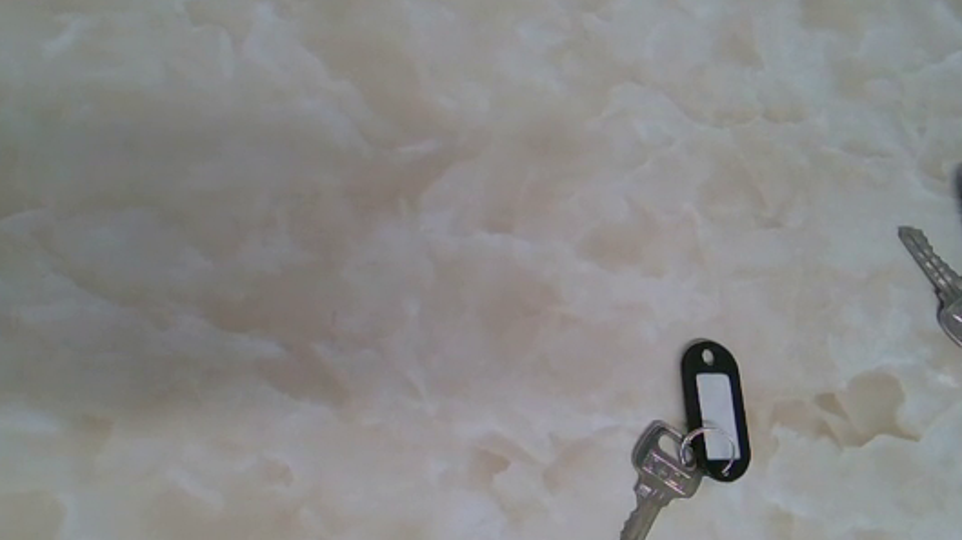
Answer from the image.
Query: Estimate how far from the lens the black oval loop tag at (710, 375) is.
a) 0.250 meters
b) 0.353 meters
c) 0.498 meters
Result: a) 0.250 meters
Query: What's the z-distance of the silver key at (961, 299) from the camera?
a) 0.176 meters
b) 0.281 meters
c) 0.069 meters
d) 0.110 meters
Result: b) 0.281 meters
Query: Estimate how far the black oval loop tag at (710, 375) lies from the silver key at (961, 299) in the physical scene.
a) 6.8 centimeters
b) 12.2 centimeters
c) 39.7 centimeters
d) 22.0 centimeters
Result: b) 12.2 centimeters
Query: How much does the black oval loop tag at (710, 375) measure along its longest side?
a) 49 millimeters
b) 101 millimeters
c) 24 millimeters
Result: a) 49 millimeters
